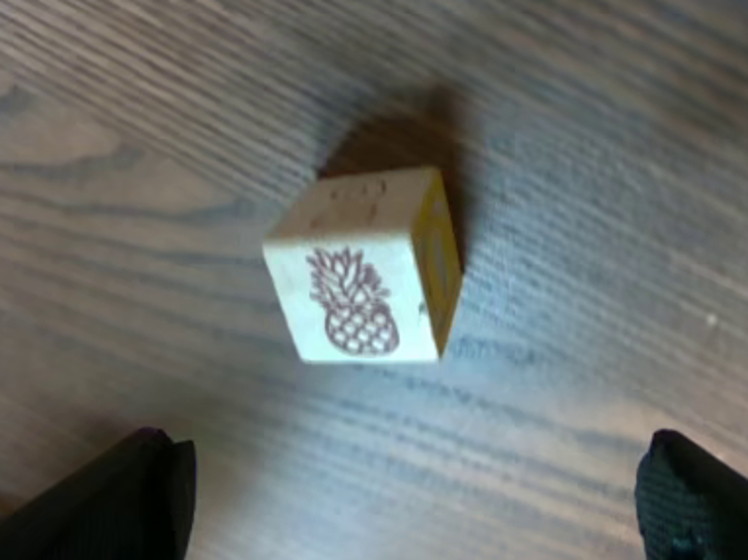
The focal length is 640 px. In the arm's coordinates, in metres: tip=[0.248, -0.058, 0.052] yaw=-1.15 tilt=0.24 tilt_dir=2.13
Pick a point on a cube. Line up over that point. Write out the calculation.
Cube: at (361, 253)
Where the gripper would land: (427, 343)
Offset right in the picture: about -0.012 m
Offset up in the picture: about 0.019 m
Picture right, in the arm's axes = (cos(yaw), sin(yaw)) = (cos(-1.15), sin(-1.15)) = (0.408, -0.913)
Picture up, in the arm's axes = (-sin(yaw), cos(yaw)) = (0.913, 0.408)
Move = offset right * picture right + offset up * picture up = -0.012 * (0.408, -0.913) + 0.019 * (0.913, 0.408) = (0.012, 0.019) m
Target = tip + move = (0.248, -0.058) + (0.012, 0.019) = (0.260, -0.039) m
Length of the move = sqrt(0.012^2 + 0.019^2) = 0.022 m
Already lined up (within 0.02 m)? 0.022 >= 0.02, so no
